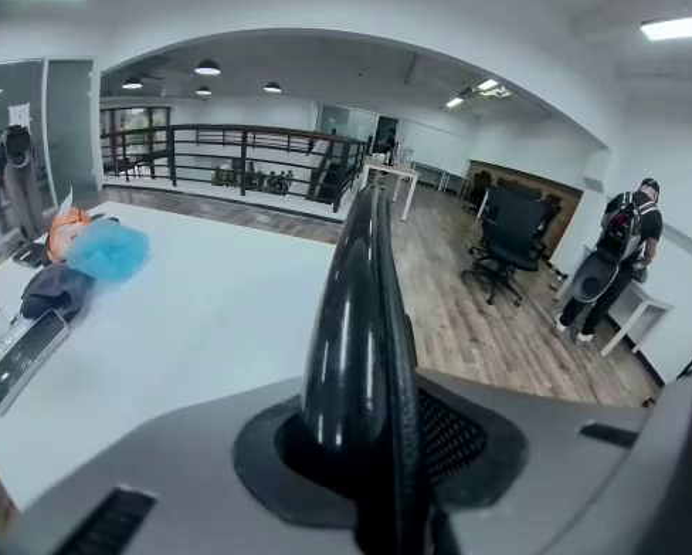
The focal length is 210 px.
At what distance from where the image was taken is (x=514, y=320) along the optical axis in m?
1.59

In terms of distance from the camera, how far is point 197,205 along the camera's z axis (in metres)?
2.64

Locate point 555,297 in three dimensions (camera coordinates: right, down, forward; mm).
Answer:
(2629, 303, 1995)

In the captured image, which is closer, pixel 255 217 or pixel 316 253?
pixel 316 253

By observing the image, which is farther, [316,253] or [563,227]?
[563,227]

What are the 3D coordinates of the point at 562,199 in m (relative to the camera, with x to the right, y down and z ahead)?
(3.930, -1.394, 2.634)

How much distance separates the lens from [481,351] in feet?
4.21

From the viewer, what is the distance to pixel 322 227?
8.504ft

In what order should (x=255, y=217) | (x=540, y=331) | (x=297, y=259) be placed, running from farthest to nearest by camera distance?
(x=255, y=217) > (x=540, y=331) > (x=297, y=259)

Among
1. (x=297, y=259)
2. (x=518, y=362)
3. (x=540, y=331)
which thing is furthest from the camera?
(x=540, y=331)

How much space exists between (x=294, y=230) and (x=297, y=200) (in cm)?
90.2

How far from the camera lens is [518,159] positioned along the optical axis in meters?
3.75

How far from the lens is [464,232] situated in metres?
3.43

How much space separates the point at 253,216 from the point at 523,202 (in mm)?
3175

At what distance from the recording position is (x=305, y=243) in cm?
53.8

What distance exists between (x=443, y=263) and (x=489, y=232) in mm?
625

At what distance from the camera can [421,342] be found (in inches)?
51.87

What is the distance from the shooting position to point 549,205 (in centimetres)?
261.1

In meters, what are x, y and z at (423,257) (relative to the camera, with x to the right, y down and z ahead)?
(0.875, -0.221, 2.322)

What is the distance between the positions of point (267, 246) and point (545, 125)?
5875 millimetres

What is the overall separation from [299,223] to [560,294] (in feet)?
11.18

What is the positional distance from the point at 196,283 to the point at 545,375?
6.493 ft

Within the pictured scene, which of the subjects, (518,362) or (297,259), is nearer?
(297,259)
